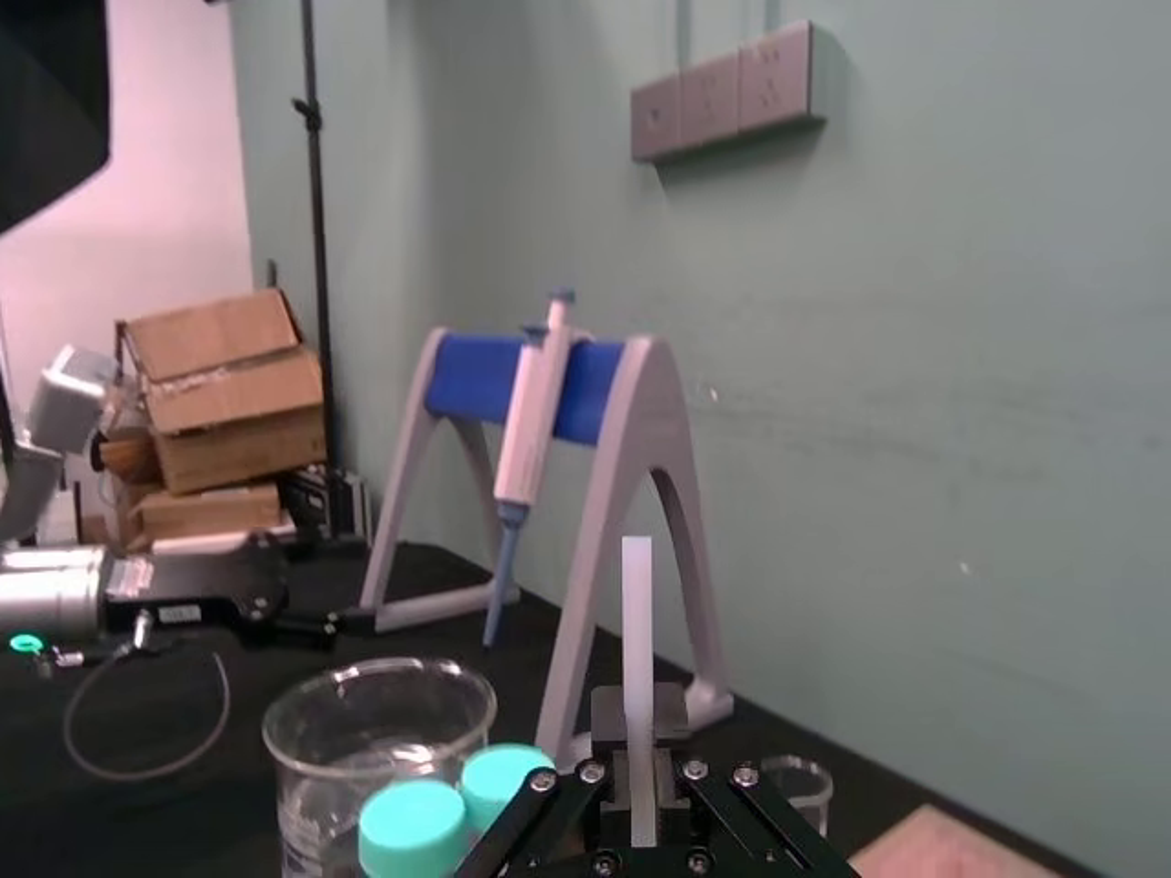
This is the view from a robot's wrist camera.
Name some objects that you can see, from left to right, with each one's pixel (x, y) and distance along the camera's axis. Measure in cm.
- cardboard box: [163, 514]; 162.3 cm
- cardboard box: [233, 394]; 169.3 cm
- glass beaker: [337, 738]; 33.2 cm
- turquoise cap bottle: [410, 827]; 22.4 cm
- turquoise cap bottle: [491, 778]; 24.9 cm
- pipette: [542, 363]; 47.1 cm
- pipette stand: [624, 401]; 42.6 cm
- wall power socket: [778, 79]; 71.8 cm
- glass beaker: [807, 787]; 37.7 cm

